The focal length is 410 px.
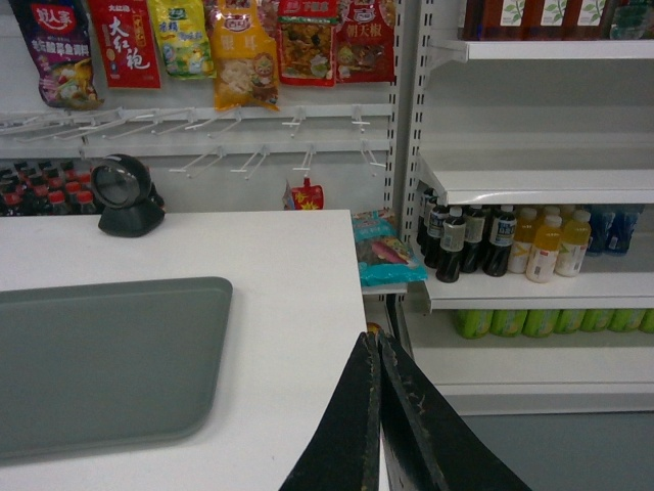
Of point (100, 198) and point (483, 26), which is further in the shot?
point (483, 26)

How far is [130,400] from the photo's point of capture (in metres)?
0.401

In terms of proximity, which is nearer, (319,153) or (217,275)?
(217,275)

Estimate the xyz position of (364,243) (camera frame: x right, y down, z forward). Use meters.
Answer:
(0.076, -0.022, 1.095)

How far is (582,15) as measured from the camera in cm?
87.4

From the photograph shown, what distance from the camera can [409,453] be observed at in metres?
0.073

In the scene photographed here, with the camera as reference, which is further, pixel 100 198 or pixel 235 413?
pixel 100 198

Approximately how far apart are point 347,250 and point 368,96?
62.3cm

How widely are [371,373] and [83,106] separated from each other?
49.06 inches

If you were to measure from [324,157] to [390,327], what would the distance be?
1.868 ft

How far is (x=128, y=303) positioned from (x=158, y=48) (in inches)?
30.29

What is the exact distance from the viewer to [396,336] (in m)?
1.292

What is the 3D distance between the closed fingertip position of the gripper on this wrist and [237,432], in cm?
32.5

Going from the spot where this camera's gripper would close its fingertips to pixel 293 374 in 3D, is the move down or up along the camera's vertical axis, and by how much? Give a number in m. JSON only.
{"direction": "down", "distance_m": 0.107}

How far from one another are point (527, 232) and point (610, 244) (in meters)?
0.337

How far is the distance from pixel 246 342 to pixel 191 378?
7.7 cm

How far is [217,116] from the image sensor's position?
3.655 feet

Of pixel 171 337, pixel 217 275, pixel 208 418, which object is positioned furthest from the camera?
pixel 217 275

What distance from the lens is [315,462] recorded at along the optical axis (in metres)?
0.063

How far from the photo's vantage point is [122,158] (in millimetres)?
680

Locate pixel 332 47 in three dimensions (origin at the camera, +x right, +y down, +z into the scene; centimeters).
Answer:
(-0.8, -51.4, 103.0)

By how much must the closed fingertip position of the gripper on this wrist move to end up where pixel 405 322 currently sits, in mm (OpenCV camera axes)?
(219, 209, 1248)

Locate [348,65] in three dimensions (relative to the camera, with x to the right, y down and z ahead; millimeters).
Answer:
(34, -475, 1047)

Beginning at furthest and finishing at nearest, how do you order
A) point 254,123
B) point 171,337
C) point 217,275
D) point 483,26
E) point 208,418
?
point 254,123
point 483,26
point 217,275
point 171,337
point 208,418

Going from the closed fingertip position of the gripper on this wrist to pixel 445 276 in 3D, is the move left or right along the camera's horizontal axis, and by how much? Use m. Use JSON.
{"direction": "right", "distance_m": 0.282}

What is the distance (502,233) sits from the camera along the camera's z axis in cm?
106.9

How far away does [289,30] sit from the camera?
3.282 feet
